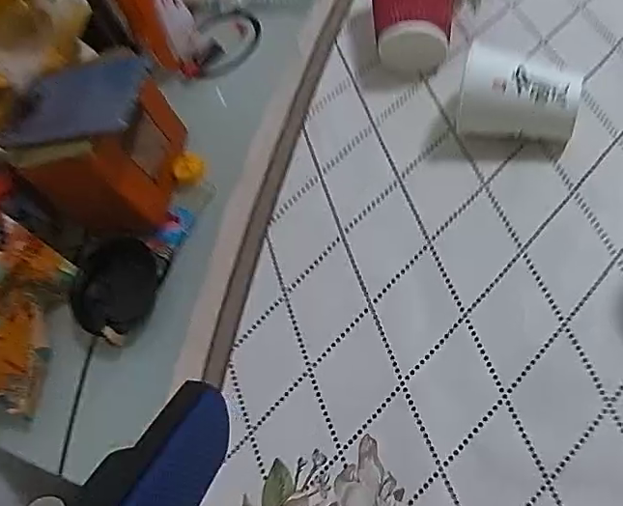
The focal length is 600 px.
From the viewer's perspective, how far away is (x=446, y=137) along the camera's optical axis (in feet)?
1.54

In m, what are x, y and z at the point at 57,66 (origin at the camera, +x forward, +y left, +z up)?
(0.502, 0.247, 0.164)

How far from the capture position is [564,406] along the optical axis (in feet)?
1.14

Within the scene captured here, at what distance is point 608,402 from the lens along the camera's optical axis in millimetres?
337

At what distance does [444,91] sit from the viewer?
0.49 metres

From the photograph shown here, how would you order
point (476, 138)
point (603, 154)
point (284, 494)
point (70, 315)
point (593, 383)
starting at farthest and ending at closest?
1. point (70, 315)
2. point (476, 138)
3. point (603, 154)
4. point (284, 494)
5. point (593, 383)

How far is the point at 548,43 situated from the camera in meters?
0.48

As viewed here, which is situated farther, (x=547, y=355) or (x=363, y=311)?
(x=363, y=311)

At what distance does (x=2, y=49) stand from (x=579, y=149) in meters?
0.52

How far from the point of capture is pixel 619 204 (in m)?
0.39

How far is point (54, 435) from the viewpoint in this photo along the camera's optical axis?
18.61 inches

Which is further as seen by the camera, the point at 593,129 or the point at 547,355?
the point at 593,129

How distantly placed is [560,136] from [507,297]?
0.13 metres

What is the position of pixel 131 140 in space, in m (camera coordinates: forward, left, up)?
(0.485, 0.157, 0.091)

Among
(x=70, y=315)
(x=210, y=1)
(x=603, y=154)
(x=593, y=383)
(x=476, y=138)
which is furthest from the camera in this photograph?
(x=210, y=1)

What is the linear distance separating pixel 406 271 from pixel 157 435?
343 millimetres

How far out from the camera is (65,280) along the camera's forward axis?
20.11 inches

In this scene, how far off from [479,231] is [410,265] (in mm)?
57

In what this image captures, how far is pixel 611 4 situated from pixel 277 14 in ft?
1.18

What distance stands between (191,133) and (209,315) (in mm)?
201

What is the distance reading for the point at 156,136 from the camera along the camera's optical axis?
52.4 centimetres

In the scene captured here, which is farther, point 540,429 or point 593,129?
point 593,129

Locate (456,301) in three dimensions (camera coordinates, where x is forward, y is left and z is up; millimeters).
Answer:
(405, -100, -35)
